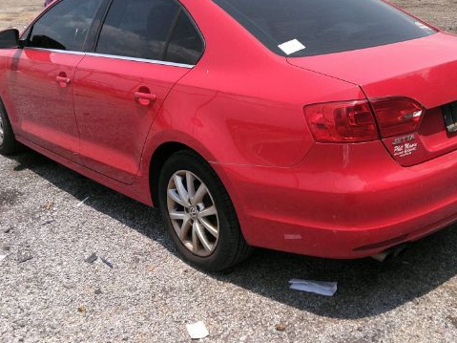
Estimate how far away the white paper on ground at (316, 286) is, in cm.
328.9
